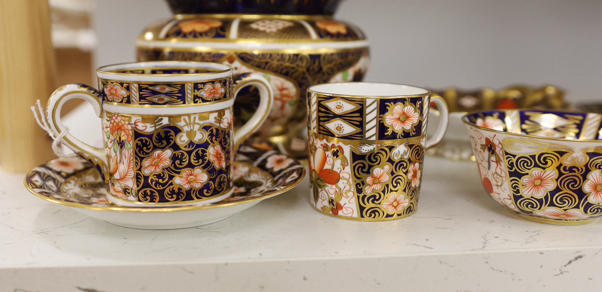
* **distance from the cup handle at [60, 127] to the gilded dish at [94, 191] (millimeters):** 46
* **distance the spot at [196, 184] to the spot at [296, 49] (millimeters):** 100
* **the cup handle at [60, 127] camera range (millimeters):** 304
